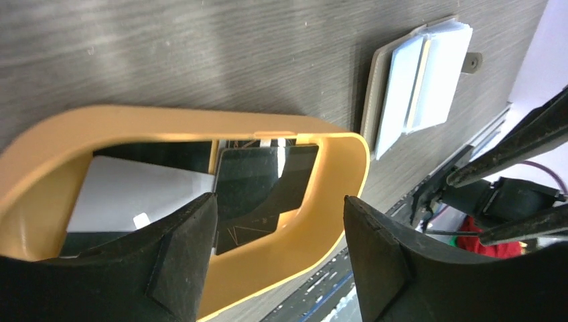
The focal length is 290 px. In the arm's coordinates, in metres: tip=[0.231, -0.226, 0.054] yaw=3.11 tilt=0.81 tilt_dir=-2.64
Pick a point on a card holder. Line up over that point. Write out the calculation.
Card holder: at (419, 88)
Spot straight below the gripper: (239, 171)
Gap right in the picture: about 0.193 m
Gap up in the picture: about 0.020 m
Picture right, in the arm's axes = (cos(yaw), sin(yaw)) = (cos(3.11), sin(3.11)) = (-1.000, 0.032)
Picture up, in the arm's axes = (-sin(yaw), cos(yaw)) = (-0.032, -1.000)
Move = gap right * picture right + gap up * picture up = 0.193 * (-1.000, 0.032) + 0.020 * (-0.032, -1.000) = (-0.194, -0.014) m
Goal = tip + move = (0.231, -0.226) + (-0.194, -0.014) = (0.037, -0.240) m
Length of the move = sqrt((-0.194)^2 + (-0.014)^2) = 0.195 m
Lined up before moving (within 0.02 m)? 0.195 >= 0.02, so no
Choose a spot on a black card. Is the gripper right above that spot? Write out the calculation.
Black card: at (264, 188)
Spot straight below the gripper: (239, 171)
Gap right in the picture: about 0.019 m
Gap up in the picture: about -0.019 m
Picture right, in the arm's axes = (cos(yaw), sin(yaw)) = (cos(3.11), sin(3.11)) = (-1.000, 0.032)
Picture up, in the arm's axes = (-sin(yaw), cos(yaw)) = (-0.032, -1.000)
Move = gap right * picture right + gap up * picture up = 0.019 * (-1.000, 0.032) + (-0.019) * (-0.032, -1.000) = (-0.018, 0.020) m
Goal = tip + move = (0.231, -0.226) + (-0.018, 0.020) = (0.213, -0.206) m
Length of the move = sqrt((-0.018)^2 + 0.020^2) = 0.027 m
Lined up (within 0.02 m)? 0.027 >= 0.02, so no
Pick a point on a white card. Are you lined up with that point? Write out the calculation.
White card: at (140, 191)
Spot straight below the gripper: (239, 171)
Gap right in the picture: about -0.055 m
Gap up in the picture: about 0.010 m (measured in the arm's xy plane; from this camera angle, the point appears below the landing spot)
Picture right, in the arm's axes = (cos(yaw), sin(yaw)) = (cos(3.11), sin(3.11)) = (-1.000, 0.032)
Picture up, in the arm's axes = (-sin(yaw), cos(yaw)) = (-0.032, -1.000)
Move = gap right * picture right + gap up * picture up = -0.055 * (-1.000, 0.032) + 0.010 * (-0.032, -1.000) = (0.055, -0.012) m
Goal = tip + move = (0.231, -0.226) + (0.055, -0.012) = (0.286, -0.238) m
Length of the move = sqrt(0.055^2 + (-0.012)^2) = 0.056 m
Lined up (within 0.02 m)? 0.056 >= 0.02, so no
